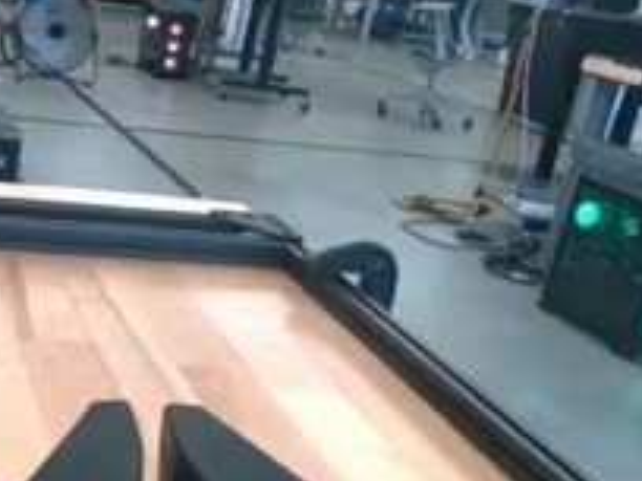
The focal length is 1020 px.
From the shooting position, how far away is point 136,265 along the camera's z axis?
77.6cm

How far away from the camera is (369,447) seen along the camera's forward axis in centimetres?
57.8

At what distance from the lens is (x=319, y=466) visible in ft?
1.78

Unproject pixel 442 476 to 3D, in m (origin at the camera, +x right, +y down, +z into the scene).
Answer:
(0.060, 0.125, 0.564)

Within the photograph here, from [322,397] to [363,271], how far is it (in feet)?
0.72

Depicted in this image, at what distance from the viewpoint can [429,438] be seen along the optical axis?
608 millimetres

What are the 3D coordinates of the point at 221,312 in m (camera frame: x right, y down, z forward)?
(-0.071, 0.051, 0.724)

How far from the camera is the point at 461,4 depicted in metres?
5.17

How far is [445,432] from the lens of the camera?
0.62m

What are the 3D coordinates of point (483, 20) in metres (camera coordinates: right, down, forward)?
(0.708, -1.026, 5.186)

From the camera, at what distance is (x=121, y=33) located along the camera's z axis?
4.81m

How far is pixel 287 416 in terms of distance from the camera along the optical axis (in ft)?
1.93

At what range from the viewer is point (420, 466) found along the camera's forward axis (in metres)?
0.57

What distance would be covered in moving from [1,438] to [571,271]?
3369 mm
